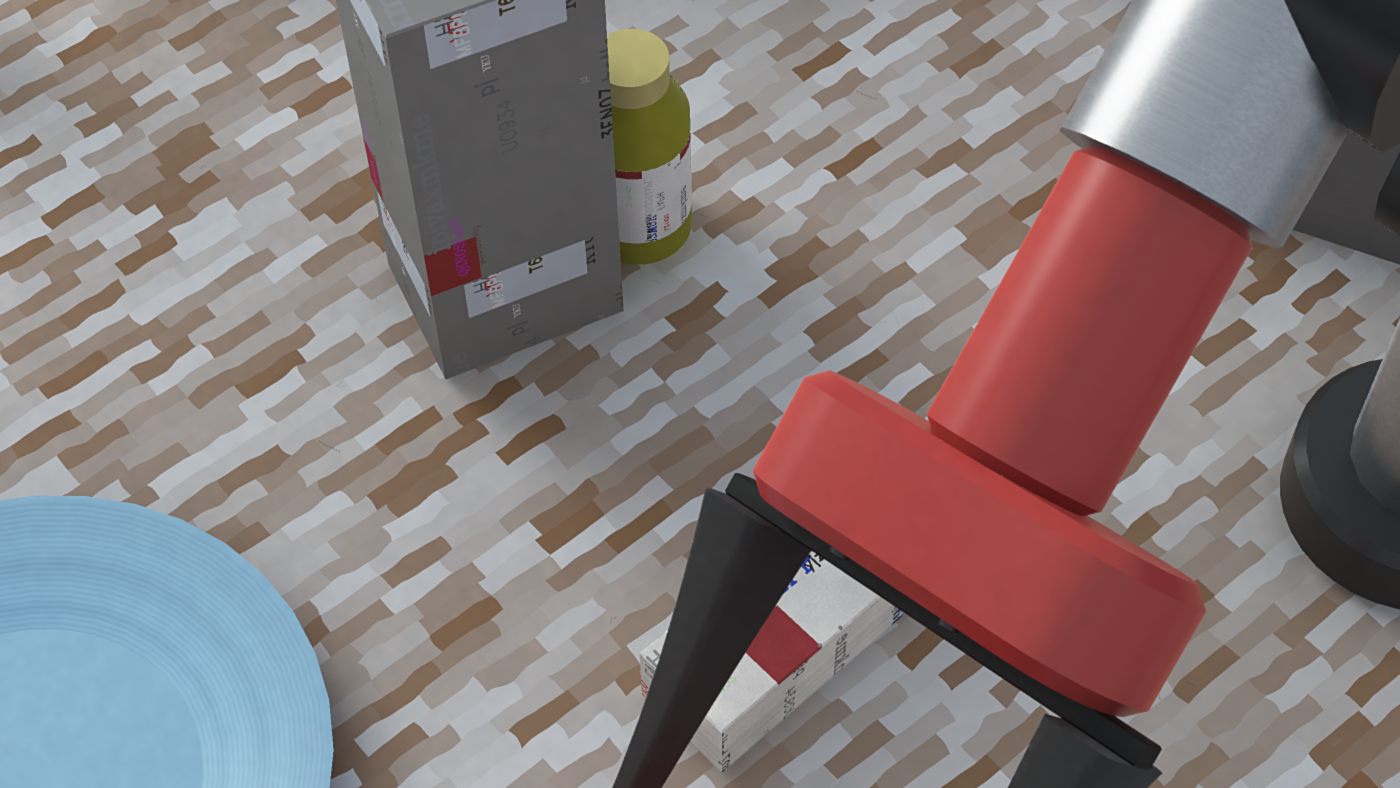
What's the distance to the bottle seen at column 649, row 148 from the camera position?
approximately 92.8 cm

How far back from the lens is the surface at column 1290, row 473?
approximately 90.3 cm

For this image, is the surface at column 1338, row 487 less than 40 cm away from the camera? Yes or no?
no

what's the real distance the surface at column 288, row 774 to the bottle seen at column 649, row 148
approximately 27.8 cm

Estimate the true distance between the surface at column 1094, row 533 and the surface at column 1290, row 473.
approximately 42.2 cm

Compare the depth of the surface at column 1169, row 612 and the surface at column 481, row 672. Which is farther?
the surface at column 481, row 672

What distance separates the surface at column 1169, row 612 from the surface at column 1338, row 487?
approximately 40.4 cm

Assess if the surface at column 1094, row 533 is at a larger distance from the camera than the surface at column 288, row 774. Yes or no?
no

